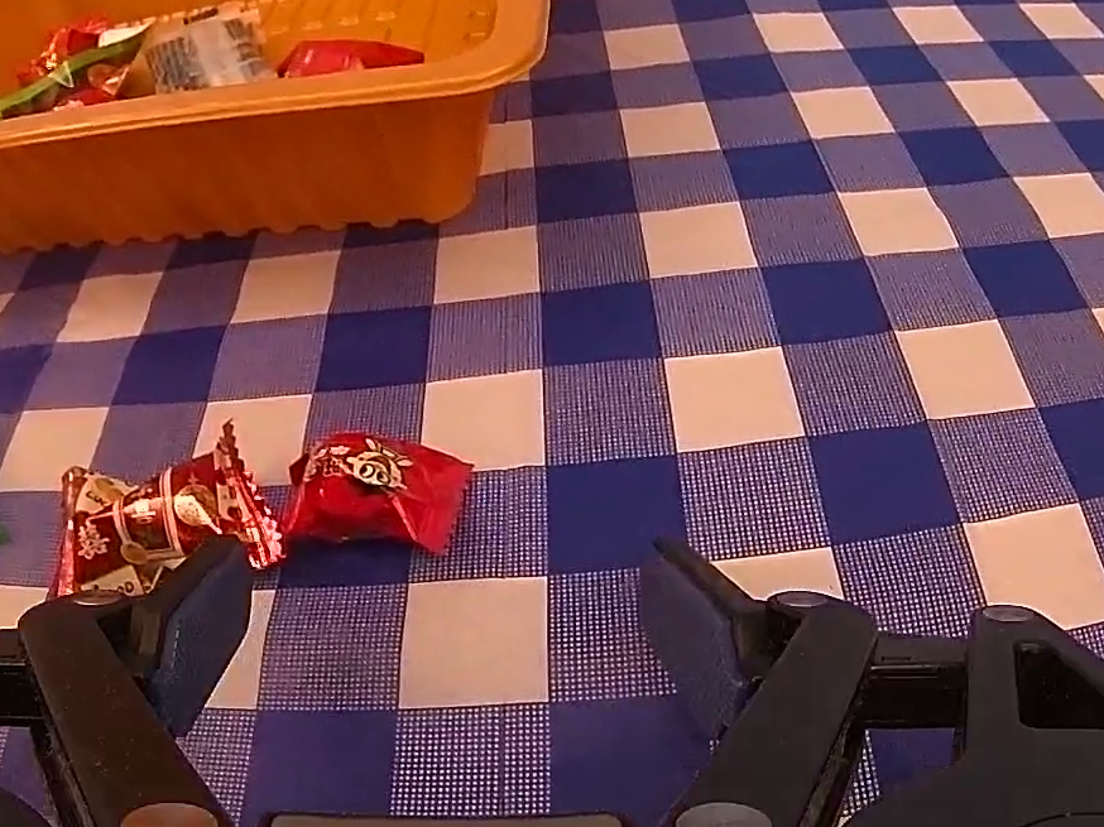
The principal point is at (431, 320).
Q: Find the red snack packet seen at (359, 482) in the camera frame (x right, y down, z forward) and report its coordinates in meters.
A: -0.017, 0.030, 0.185
